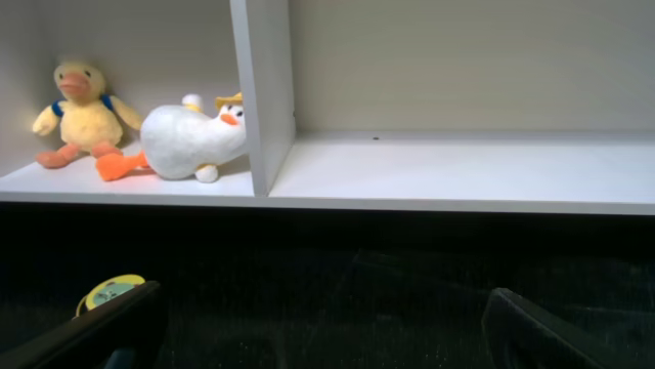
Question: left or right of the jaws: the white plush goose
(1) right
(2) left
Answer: (2) left

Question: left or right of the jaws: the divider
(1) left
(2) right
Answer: (1) left

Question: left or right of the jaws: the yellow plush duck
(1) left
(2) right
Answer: (1) left

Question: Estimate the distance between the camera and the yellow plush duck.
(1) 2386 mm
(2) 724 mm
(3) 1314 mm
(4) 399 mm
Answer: (4) 399 mm

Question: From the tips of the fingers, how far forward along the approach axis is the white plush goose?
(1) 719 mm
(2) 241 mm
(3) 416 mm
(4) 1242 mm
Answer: (2) 241 mm

